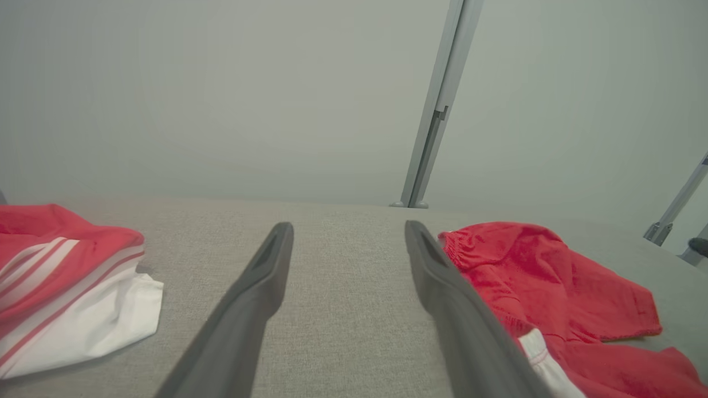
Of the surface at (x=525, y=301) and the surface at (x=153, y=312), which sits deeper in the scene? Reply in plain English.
The surface at (x=525, y=301) is further away.

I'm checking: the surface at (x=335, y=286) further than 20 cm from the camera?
yes

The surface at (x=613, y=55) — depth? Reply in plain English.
Somewhere near 66.9 cm.

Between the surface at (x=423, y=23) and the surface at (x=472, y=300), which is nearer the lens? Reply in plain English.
That's the surface at (x=472, y=300).

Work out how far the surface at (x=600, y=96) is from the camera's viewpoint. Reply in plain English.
Its depth is about 71.3 cm.

